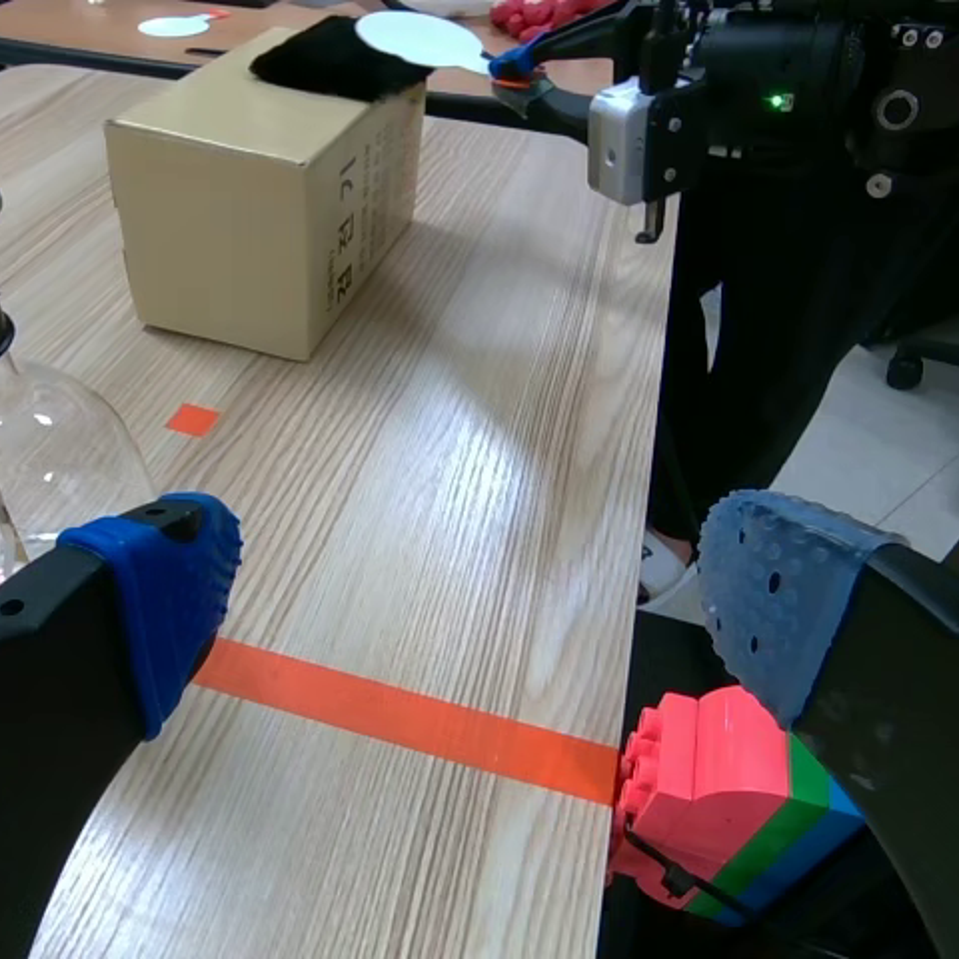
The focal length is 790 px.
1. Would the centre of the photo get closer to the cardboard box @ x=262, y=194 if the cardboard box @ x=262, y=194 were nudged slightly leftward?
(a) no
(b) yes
a
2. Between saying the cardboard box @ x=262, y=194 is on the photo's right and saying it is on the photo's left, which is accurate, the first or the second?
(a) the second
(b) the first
a
